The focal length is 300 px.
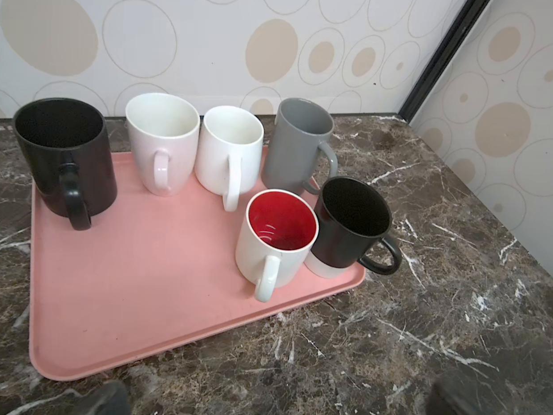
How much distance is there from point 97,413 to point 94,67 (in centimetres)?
51.5

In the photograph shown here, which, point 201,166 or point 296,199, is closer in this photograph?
point 296,199

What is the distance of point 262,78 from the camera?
1.957ft

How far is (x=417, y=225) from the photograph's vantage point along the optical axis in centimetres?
52.0

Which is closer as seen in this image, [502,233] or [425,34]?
[502,233]

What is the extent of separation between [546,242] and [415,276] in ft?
1.209

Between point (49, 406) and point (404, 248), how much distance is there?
47.1 centimetres

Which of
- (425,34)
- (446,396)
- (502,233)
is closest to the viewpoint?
(446,396)

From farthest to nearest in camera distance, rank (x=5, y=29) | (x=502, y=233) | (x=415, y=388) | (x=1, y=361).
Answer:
1. (x=502, y=233)
2. (x=5, y=29)
3. (x=415, y=388)
4. (x=1, y=361)

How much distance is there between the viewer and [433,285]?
17.43 inches

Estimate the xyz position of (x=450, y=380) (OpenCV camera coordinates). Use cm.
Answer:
(21.4, 19.8, 35.2)

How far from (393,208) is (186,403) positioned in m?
0.429

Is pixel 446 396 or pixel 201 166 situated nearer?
pixel 446 396

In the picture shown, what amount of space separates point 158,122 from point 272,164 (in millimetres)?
160

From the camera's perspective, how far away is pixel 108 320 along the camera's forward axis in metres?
0.291

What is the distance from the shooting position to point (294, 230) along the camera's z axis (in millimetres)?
376

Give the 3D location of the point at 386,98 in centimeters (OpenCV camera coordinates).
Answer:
(27.9, -25.6, 77.5)

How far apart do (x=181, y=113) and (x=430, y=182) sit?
1.641 feet

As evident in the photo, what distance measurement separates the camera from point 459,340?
0.393 m

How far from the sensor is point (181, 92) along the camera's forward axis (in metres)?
0.546

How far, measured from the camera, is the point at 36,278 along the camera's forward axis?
0.961 feet

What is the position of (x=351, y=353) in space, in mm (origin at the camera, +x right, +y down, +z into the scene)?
(88, 161, 341)

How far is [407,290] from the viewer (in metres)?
0.422
